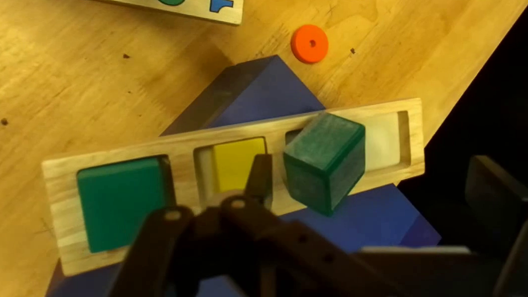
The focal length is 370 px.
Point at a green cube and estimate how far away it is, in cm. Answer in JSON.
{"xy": [125, 189], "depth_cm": 15.8}
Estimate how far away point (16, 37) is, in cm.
25.6
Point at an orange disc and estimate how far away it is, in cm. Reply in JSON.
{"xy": [309, 42], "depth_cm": 34.7}
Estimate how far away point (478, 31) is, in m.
0.458
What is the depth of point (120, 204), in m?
0.158
